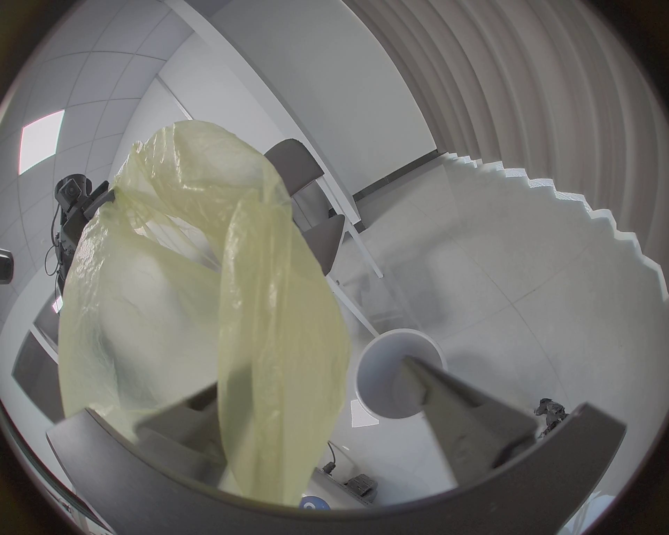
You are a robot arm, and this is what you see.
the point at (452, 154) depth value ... 153.4 cm.
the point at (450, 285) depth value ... 68.2 cm.
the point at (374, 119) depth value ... 149.2 cm.
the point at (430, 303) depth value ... 68.3 cm.
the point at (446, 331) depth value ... 56.7 cm.
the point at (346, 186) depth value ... 191.5 cm.
